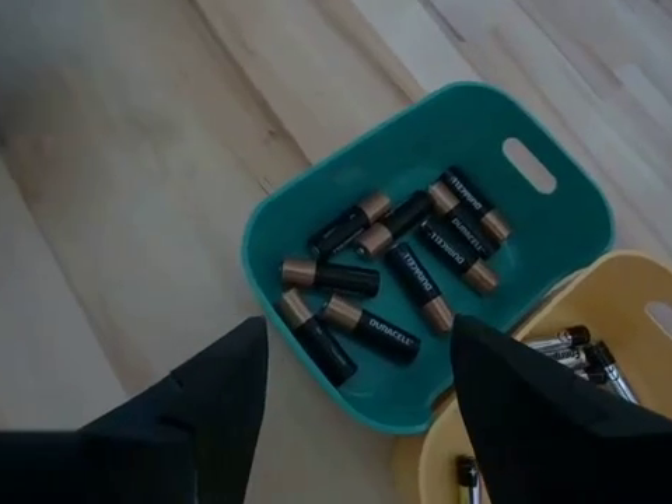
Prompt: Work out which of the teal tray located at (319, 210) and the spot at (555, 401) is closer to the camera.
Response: the spot at (555, 401)

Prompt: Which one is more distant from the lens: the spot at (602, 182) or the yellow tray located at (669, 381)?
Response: the spot at (602, 182)

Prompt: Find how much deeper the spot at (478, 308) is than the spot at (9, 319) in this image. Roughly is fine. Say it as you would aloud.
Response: four centimetres

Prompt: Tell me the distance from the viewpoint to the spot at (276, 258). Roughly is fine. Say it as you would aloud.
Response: twenty-one centimetres

